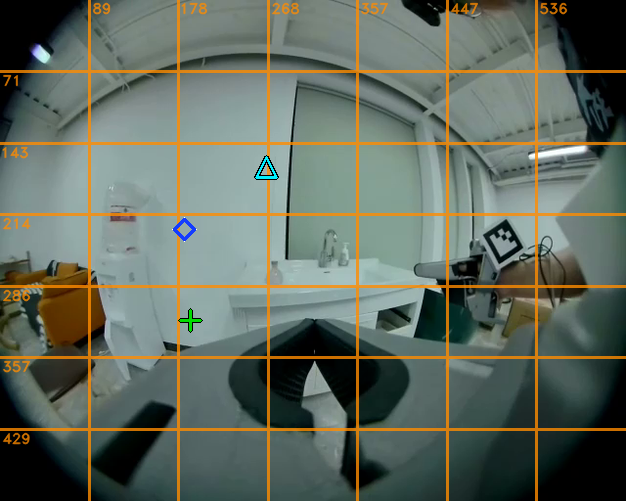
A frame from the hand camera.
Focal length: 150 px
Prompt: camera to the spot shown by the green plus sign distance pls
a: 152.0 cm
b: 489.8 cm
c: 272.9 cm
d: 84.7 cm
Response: d

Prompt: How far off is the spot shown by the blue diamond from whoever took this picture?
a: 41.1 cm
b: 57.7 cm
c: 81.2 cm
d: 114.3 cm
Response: c

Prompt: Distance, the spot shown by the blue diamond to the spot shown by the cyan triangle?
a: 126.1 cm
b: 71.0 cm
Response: b

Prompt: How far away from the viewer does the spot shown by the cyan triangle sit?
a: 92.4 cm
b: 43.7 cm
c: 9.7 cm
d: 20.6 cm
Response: a

